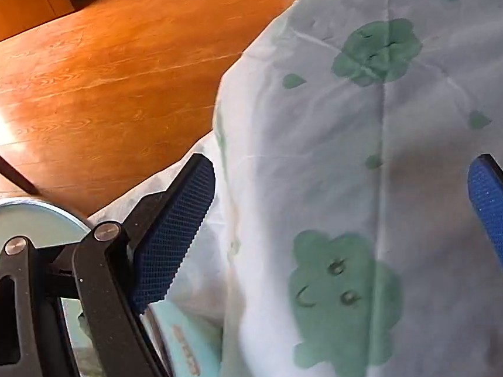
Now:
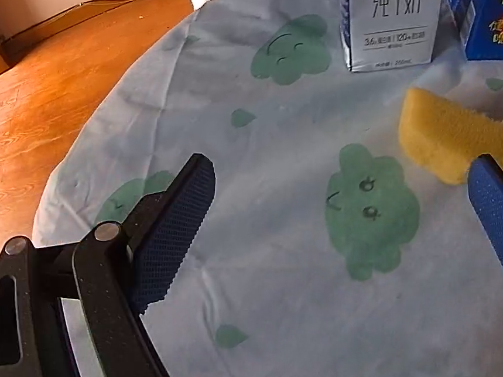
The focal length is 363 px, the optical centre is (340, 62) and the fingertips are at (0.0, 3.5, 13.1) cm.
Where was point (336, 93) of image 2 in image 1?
out of view
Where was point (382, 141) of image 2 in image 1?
out of view
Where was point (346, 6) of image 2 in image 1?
out of view
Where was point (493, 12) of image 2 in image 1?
out of view
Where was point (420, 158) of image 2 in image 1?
out of view
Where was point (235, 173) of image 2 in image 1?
[458, 25]
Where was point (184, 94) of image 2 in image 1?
out of view
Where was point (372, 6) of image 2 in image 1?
out of view
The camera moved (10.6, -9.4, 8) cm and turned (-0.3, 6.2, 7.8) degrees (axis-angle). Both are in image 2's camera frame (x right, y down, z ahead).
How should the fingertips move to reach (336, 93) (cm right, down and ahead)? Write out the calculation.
In image 1: out of view, so can't triangulate
Estimated depth ≈ 21.6 cm
Right of the camera = (x − centre x) × depth ÷ focal length = (336 − 340) × 21.6 ÷ 363 = -0.2 cm
Down from the camera = (y − centre y) × depth ÷ focal length = (93 − 62) × 21.6 ÷ 363 = 1.8 cm
From the fingertips = (right, down, depth) − fingertips = (-0.2, 1.8, 21.6) − (0.0, 3.5, 13.1) = (-0.2, -1.7, 8.5) cm
Between the fingers? no
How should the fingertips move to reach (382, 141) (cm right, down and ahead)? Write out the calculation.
In image 1: out of view, so can't triangulate
Estimated depth ≈ 18.9 cm
Right of the camera = (x − centre x) × depth ÷ focal length = (382 − 340) × 18.9 ÷ 363 = 2.2 cm
Down from the camera = (y − centre y) × depth ÷ focal length = (141 − 62) × 18.9 ÷ 363 = 4.1 cm
From the fingertips = (right, down, depth) − fingertips = (2.2, 4.1, 18.9) − (0.0, 3.5, 13.1) = (2.2, 0.6, 5.8) cm
Between the fingers? no
